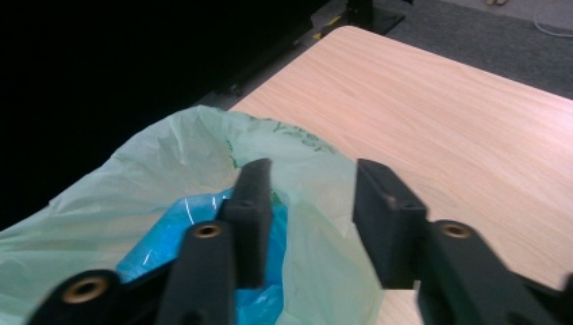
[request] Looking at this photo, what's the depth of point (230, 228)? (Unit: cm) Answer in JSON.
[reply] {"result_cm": 7.1}
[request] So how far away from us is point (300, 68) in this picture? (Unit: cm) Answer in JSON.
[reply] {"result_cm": 42.9}
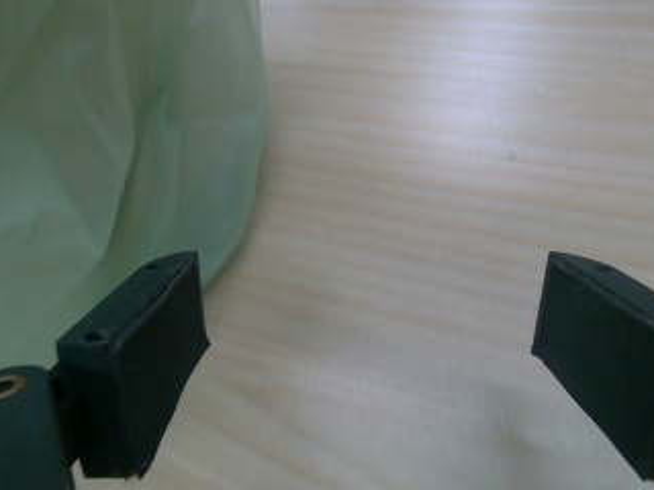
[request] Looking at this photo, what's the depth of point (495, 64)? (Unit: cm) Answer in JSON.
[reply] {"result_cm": 21.3}
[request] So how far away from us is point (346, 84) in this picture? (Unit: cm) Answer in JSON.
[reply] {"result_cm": 22.3}
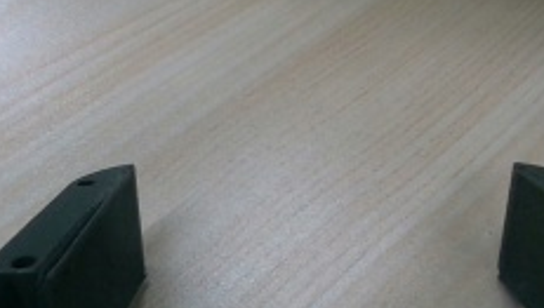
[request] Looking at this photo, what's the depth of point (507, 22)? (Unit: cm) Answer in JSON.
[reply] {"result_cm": 14.2}
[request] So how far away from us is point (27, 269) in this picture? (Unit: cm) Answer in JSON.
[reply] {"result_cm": 6.1}
